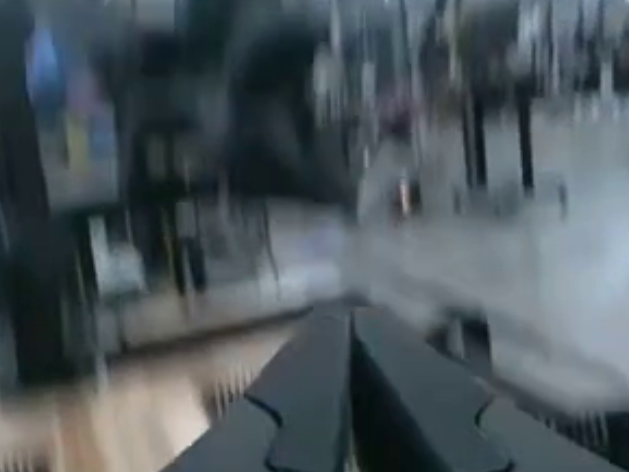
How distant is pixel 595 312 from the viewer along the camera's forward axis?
274.5 cm

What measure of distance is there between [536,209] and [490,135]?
56.0 centimetres

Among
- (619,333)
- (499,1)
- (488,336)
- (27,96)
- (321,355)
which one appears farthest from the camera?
(499,1)

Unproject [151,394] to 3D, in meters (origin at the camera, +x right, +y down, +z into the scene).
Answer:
(-0.165, 0.159, 0.698)

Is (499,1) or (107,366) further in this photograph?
(499,1)

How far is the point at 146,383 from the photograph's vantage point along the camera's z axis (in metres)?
0.72

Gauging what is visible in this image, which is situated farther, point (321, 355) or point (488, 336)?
point (488, 336)

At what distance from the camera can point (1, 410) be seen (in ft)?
2.28

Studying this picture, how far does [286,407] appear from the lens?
0.233 ft

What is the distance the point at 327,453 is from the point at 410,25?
4.40 meters

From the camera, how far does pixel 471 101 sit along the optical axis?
14.698 feet

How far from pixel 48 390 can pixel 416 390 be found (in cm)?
72.9

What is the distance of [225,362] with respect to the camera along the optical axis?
0.76m

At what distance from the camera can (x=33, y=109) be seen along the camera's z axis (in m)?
0.69

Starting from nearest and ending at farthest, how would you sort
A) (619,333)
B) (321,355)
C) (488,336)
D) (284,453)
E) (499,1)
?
(284,453) → (321,355) → (488,336) → (619,333) → (499,1)

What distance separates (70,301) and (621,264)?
3.00 meters

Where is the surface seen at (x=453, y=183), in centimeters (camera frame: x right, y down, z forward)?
(91.1, -34.7, 463.2)

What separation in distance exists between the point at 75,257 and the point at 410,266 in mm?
2968

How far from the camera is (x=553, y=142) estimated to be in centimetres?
486.7

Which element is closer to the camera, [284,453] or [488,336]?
[284,453]

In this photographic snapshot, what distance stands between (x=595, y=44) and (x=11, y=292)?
4.52 metres

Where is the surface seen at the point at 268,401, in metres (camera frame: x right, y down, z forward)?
(-0.005, 0.017, 0.072)

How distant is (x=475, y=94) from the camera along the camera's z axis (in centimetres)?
443.7
